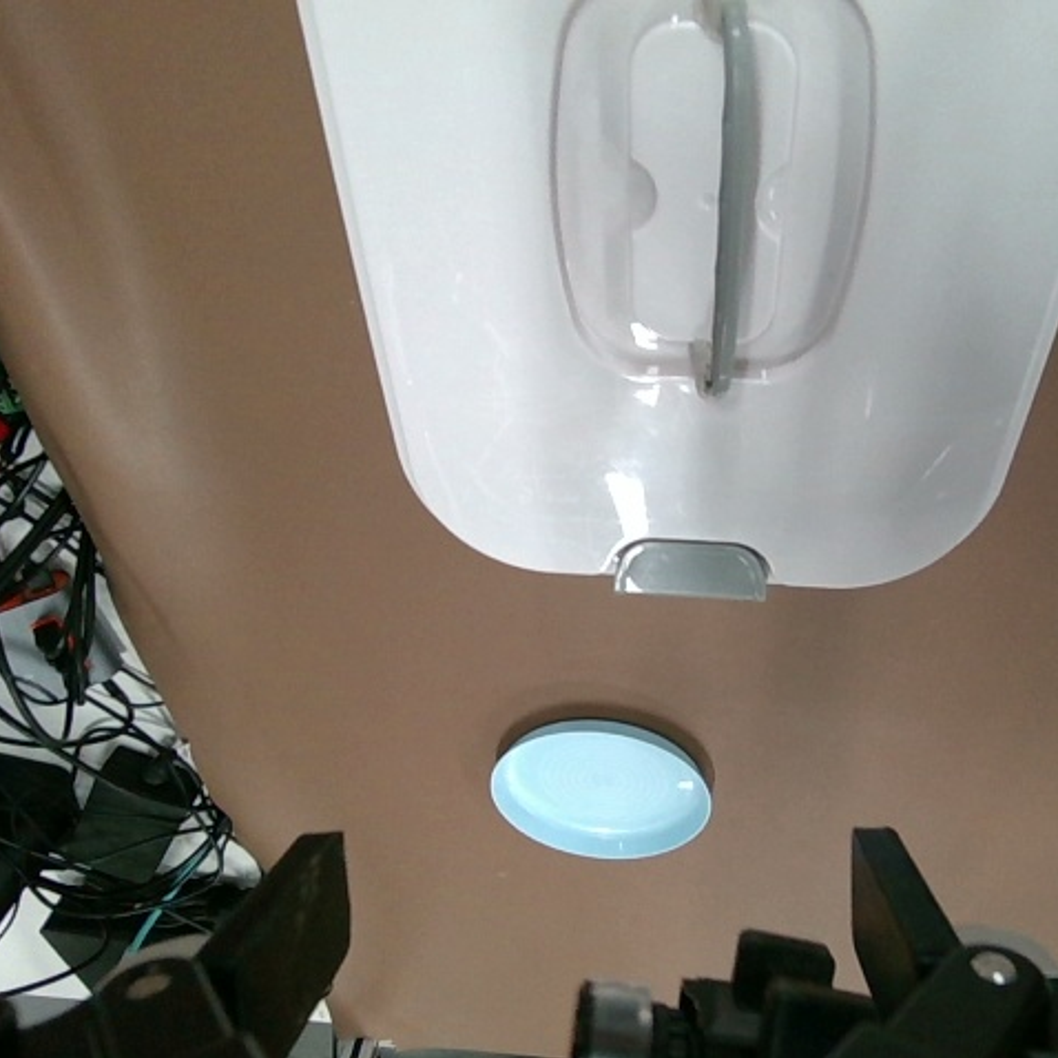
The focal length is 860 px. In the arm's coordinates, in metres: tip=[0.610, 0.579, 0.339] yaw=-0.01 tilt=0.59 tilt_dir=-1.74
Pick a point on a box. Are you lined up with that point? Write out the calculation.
Box: at (707, 266)
Where the gripper would land: (673, 370)
Offset right in the image: about 0.011 m
Offset up in the image: about 0.038 m
Image right, in the arm's axes = (cos(yaw), sin(yaw)) = (cos(-0.01), sin(-0.01)) = (1.000, -0.010)
Image up, in the arm's axes = (-sin(yaw), cos(yaw)) = (0.010, 1.000)
Move = offset right * image right + offset up * image up = 0.011 * (1.000, -0.010) + 0.038 * (0.010, 1.000) = (0.011, 0.038) m
Goal = tip + move = (0.610, 0.579) + (0.011, 0.038) = (0.621, 0.617) m
Distance to move = sqrt(0.011^2 + 0.038^2) = 0.040 m
Lined up (within 0.02 m)? 0.040 >= 0.02, so no
